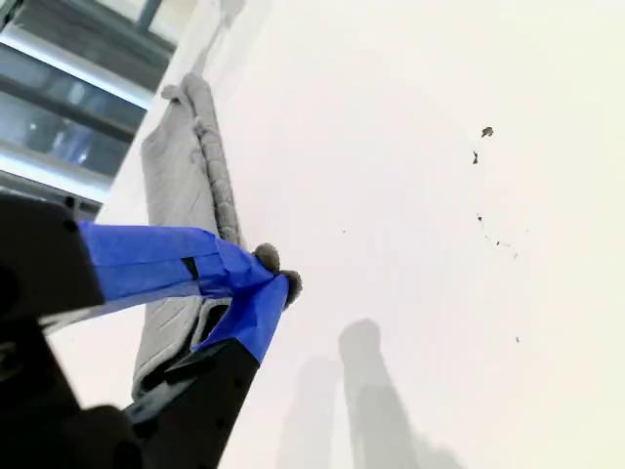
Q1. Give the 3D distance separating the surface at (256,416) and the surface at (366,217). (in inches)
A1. approx 3.8 in

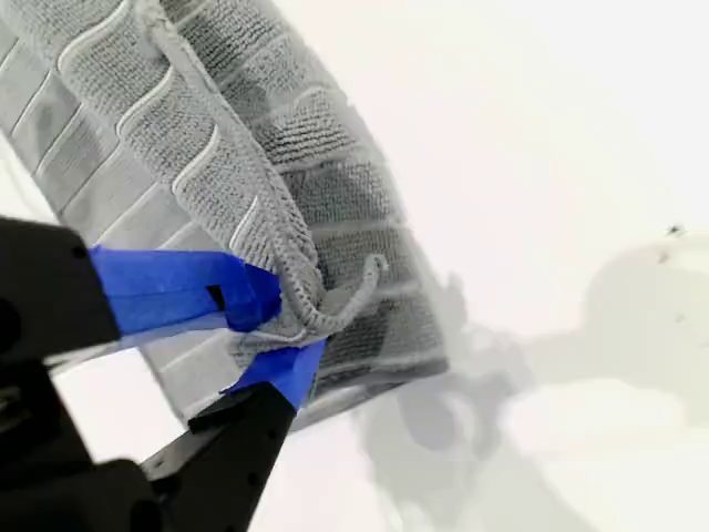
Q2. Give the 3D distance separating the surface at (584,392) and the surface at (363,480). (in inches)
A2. approx 4.1 in

